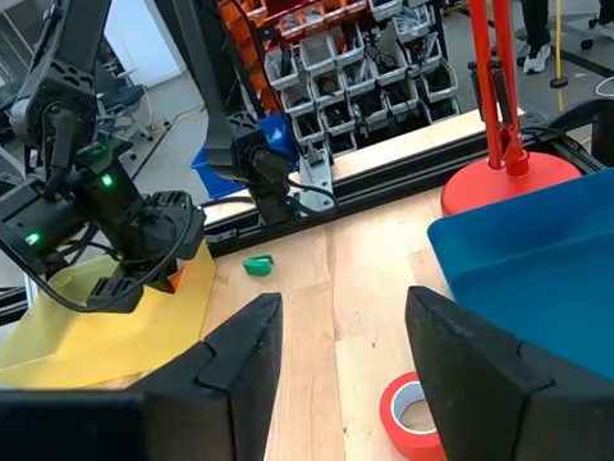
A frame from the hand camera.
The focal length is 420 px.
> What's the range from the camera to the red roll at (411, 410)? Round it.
~0.33 m
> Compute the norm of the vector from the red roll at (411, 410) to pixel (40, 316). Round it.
~0.50 m
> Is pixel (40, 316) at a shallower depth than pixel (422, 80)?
Yes
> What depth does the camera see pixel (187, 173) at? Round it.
~3.40 m
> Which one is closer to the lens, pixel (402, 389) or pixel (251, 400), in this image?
Pixel (251, 400)
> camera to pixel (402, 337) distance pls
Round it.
~0.39 m
